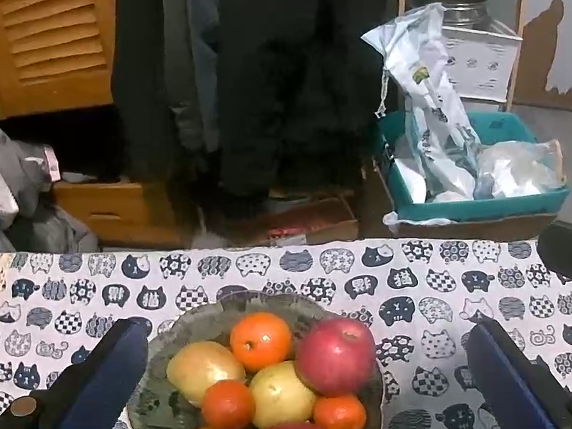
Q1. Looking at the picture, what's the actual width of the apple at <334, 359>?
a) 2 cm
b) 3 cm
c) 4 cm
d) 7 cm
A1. d)

